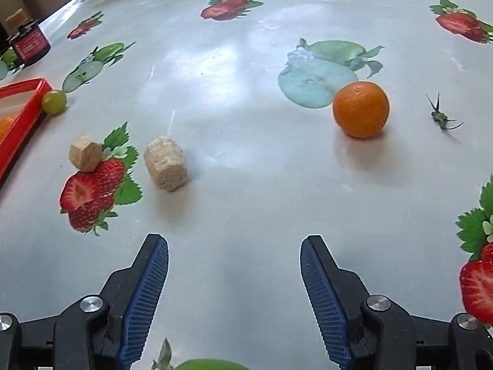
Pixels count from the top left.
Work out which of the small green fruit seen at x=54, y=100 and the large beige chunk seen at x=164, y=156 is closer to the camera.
The large beige chunk

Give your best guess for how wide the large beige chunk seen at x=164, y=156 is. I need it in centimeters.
2.3 cm

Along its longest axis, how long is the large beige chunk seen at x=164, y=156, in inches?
1.3 in

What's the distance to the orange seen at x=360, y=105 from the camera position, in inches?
6.7 in

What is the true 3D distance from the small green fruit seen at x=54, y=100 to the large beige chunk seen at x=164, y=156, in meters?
0.185 m

